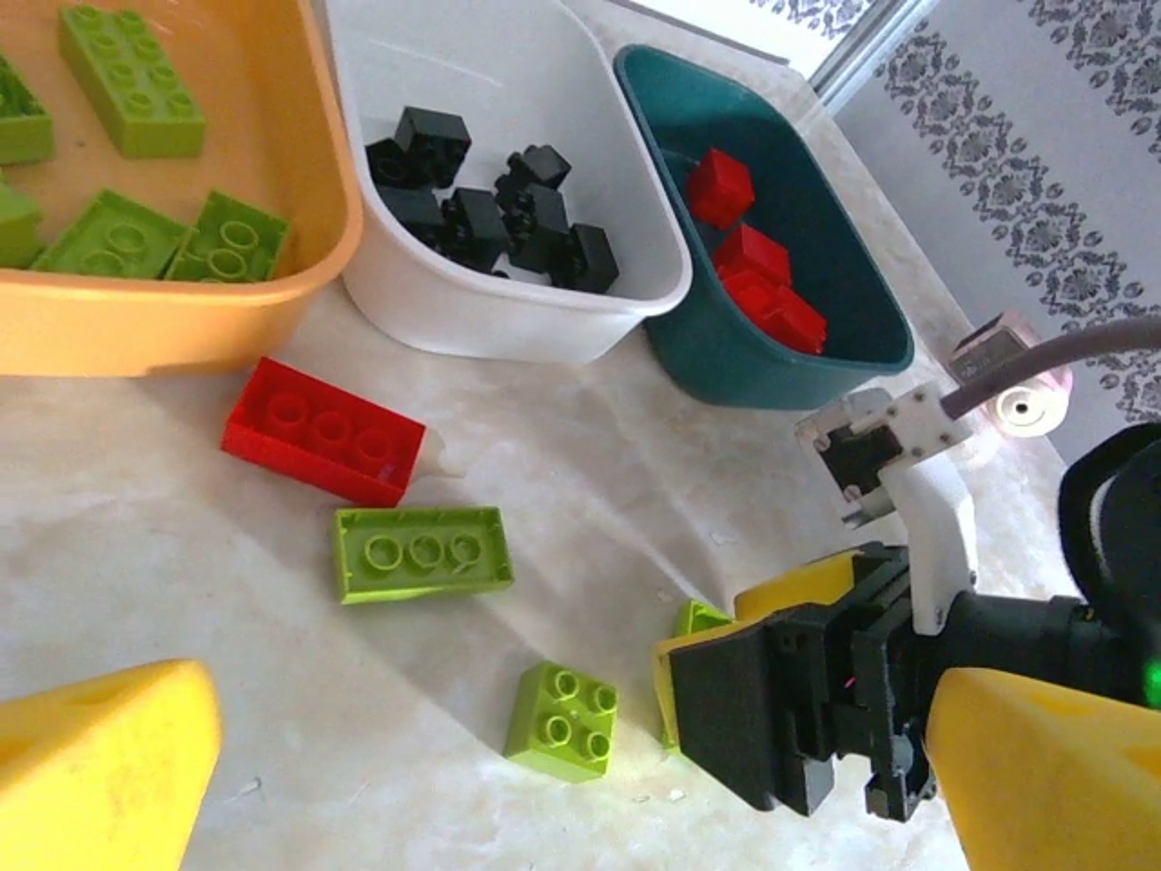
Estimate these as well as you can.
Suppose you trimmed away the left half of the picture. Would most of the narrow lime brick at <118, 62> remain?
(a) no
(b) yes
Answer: a
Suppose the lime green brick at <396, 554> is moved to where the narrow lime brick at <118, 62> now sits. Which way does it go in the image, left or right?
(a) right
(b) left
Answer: b
